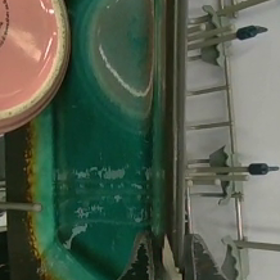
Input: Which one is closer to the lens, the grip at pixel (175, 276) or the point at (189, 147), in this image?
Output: The grip at pixel (175, 276) is closer to the camera.
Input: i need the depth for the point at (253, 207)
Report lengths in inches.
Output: Maybe 15.3 in.
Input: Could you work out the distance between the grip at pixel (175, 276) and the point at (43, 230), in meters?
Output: That's roughly 0.169 m.
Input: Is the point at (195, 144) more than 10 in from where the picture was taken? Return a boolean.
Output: True
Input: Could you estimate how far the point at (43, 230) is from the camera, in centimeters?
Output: I'd estimate 26.3 cm.
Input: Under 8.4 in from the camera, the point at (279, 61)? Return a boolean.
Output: False
